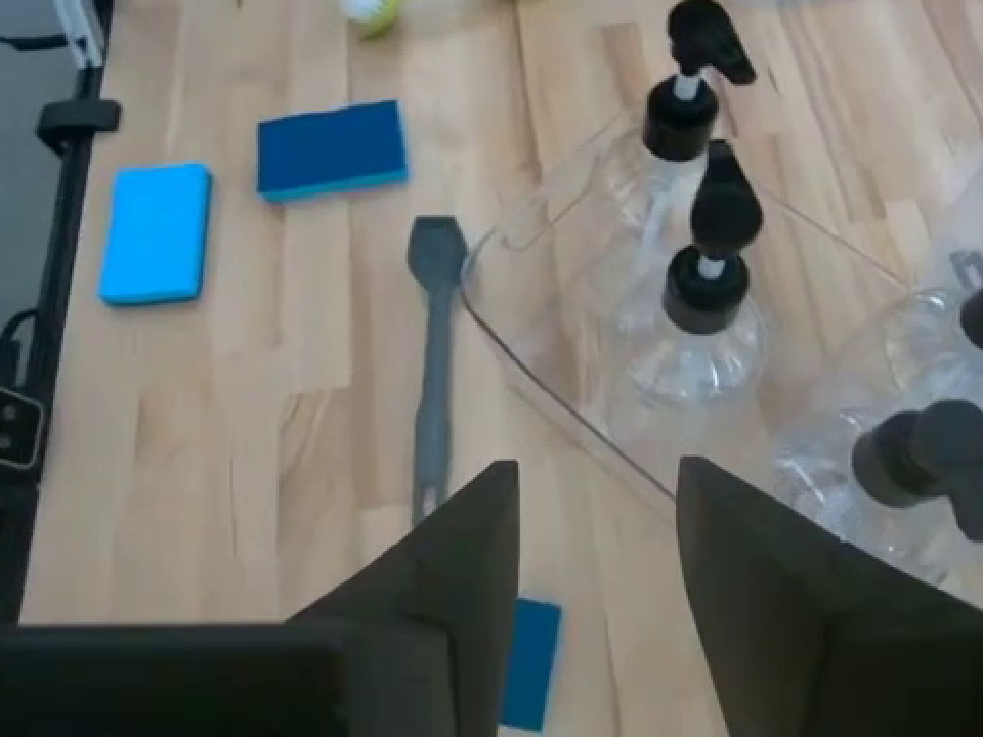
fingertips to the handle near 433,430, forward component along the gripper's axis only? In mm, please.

273 mm

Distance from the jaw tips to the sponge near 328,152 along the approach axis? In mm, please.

405 mm

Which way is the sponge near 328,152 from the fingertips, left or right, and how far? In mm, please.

left by 163 mm

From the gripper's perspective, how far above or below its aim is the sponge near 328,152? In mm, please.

up by 37 mm

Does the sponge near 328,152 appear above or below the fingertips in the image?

above

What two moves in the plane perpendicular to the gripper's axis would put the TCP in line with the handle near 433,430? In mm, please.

left by 76 mm, down by 121 mm

